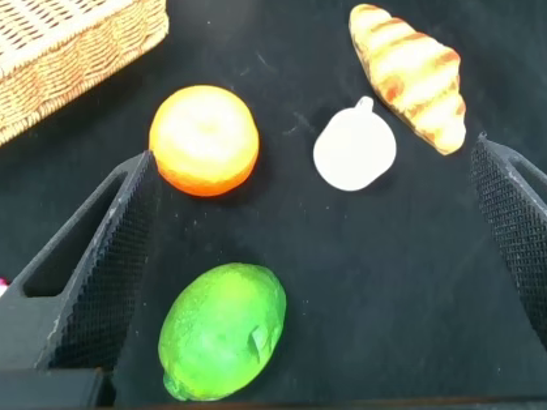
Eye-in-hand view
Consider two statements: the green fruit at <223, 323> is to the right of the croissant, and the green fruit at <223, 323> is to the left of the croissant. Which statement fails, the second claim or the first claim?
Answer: the first claim
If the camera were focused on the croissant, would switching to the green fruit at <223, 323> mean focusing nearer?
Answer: yes
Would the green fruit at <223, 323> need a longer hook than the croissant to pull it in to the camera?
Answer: no
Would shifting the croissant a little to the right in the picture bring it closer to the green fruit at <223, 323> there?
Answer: no
